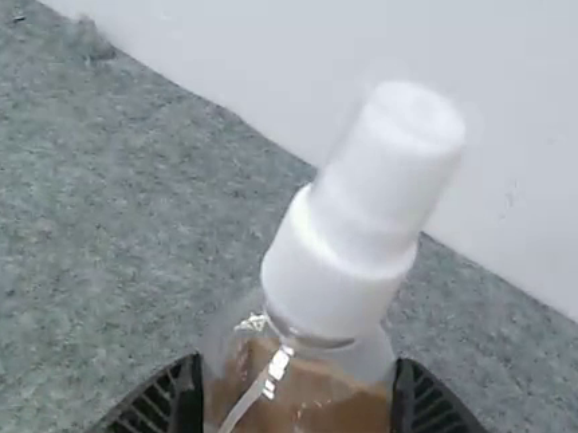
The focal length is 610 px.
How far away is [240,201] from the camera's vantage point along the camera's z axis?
0.383 meters

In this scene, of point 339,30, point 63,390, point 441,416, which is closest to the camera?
point 441,416

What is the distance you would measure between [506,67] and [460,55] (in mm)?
25

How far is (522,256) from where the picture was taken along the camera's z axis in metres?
0.391

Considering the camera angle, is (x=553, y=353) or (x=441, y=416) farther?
(x=553, y=353)

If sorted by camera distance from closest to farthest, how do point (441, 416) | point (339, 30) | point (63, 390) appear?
point (441, 416) < point (63, 390) < point (339, 30)

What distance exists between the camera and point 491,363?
348 millimetres

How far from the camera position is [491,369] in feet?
1.131

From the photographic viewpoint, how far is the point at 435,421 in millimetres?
103

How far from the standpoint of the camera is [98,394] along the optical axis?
0.274 meters

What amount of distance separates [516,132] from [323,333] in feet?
0.921

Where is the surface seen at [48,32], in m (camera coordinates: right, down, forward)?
(-0.176, -0.135, 0.455)

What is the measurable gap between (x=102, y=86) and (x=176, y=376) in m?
0.351

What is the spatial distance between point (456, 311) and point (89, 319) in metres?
0.213

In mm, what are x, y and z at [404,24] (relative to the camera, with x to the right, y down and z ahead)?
(65, -108, 351)

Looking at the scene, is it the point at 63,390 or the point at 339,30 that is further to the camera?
the point at 339,30

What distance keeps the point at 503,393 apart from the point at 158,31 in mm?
327

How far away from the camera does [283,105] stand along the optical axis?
424mm

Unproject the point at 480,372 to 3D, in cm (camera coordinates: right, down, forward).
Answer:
(10.8, 8.8, 34.2)

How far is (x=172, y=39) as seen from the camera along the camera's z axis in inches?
17.14

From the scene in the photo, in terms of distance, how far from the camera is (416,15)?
34.4cm

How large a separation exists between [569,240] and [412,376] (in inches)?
11.43

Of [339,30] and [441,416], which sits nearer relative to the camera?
[441,416]
